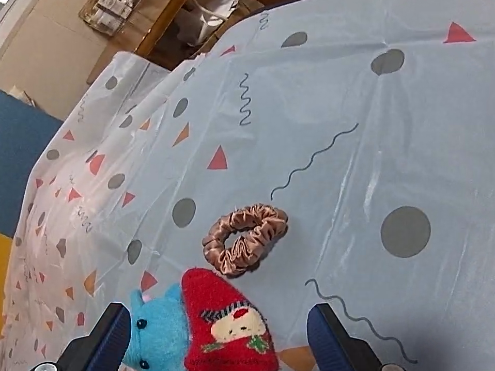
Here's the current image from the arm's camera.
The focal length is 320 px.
Q: Someone wants to drag the satin scrunchie to the light-blue patterned cloth @ (432, 119). Do they drag it right or left in the picture?
1: right 2: left
A: 1
Q: Tell me if the light-blue patterned cloth @ (432, 119) is up or down from the satin scrunchie in this photo.
1: down 2: up
A: 2
Q: Is a finger opening of 100 millimetres too small for the satin scrunchie?
1: No 2: Yes
A: 1
